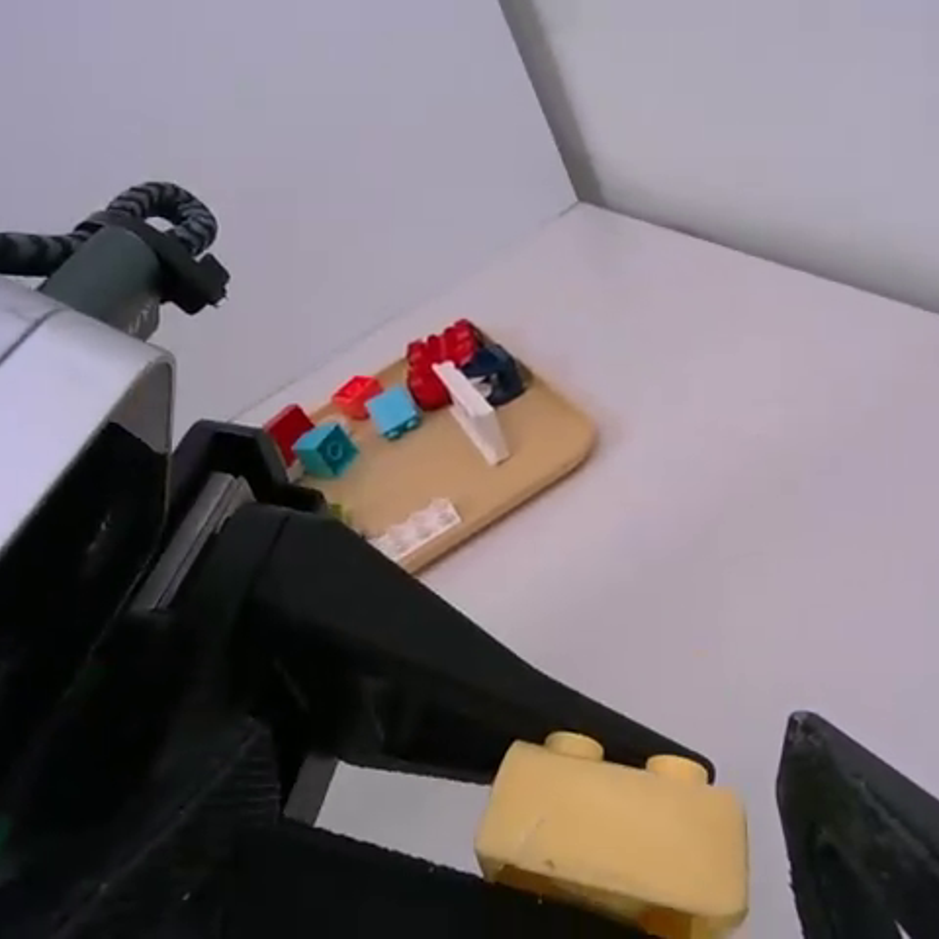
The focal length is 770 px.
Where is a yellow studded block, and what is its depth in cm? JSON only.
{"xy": [617, 832], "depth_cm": 9.4}
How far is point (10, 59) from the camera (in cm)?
56.7
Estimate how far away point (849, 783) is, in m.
0.073
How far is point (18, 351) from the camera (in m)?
0.063
